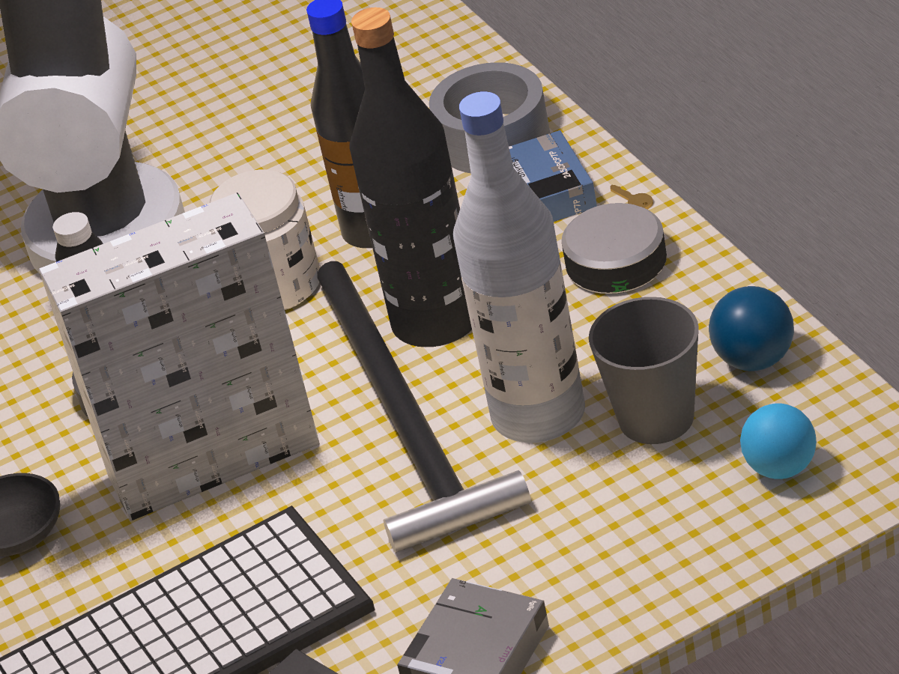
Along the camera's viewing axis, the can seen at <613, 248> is 7 feet out.
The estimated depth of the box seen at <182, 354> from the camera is 7 feet.
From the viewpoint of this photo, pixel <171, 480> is 7 feet away.
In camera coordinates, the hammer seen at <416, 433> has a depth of 7 feet.
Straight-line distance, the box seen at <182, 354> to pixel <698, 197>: 6 feet.
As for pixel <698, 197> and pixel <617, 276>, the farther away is pixel <698, 197>.
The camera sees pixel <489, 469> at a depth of 7 feet.
